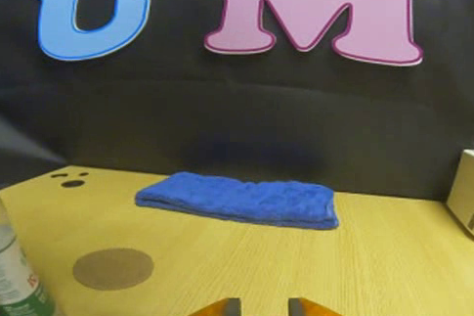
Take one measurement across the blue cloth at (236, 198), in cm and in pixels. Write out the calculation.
True span ≈ 36.3 cm
Edges: (142, 189), (333, 208)
Span in the image = √((333 − 142)² + (208 − 189)²) = 192 px
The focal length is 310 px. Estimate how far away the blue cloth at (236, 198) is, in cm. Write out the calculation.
Distance from the camera = focal length × true span / span in the image = 310 × 36.3 / 192 = 58.6 cm
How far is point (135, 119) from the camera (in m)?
0.661
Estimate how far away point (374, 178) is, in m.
0.666
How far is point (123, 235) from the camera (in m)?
0.445
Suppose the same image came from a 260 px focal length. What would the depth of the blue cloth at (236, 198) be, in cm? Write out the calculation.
Distance from the camera = focal length × true span / span in the image = 260 × 36.3 / 192 = 49.2 cm
